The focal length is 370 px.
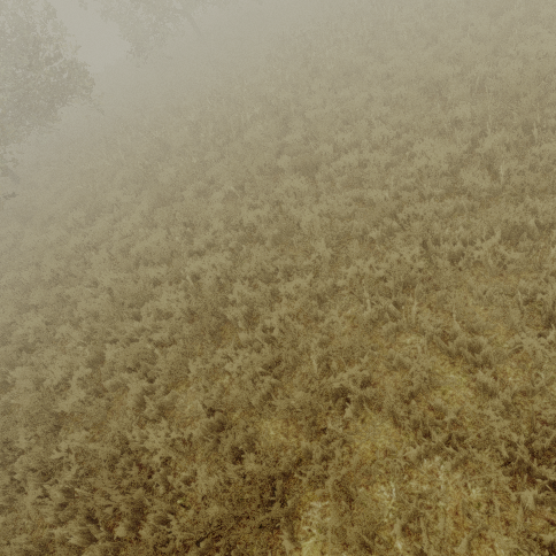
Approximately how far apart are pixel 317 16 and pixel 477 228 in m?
15.2

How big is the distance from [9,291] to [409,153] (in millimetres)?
10416

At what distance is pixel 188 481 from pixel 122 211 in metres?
8.04

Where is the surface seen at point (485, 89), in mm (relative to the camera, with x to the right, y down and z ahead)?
(4677, -4263, 8289)

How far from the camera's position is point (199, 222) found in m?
8.61

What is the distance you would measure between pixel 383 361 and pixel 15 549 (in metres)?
5.20

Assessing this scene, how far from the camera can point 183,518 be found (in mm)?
4182

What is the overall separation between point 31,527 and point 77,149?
16.4 meters

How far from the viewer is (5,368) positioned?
7533 millimetres

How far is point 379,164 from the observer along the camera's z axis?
731 centimetres

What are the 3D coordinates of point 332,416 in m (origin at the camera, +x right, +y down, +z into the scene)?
(0.70, 1.77, 4.70)

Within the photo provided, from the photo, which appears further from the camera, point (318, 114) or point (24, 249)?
point (24, 249)

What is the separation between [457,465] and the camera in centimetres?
385

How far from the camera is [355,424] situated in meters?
4.52

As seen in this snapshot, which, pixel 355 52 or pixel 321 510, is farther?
pixel 355 52

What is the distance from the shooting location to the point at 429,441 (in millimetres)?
4113

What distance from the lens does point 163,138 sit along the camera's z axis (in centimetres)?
1349

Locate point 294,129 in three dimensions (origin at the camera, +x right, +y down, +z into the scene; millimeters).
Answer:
(451, -4018, 9910)

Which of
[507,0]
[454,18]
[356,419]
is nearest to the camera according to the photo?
[356,419]

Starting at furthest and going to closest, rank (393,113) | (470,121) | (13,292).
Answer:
(13,292), (393,113), (470,121)

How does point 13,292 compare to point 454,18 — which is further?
point 454,18

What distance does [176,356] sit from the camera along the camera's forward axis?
559 cm
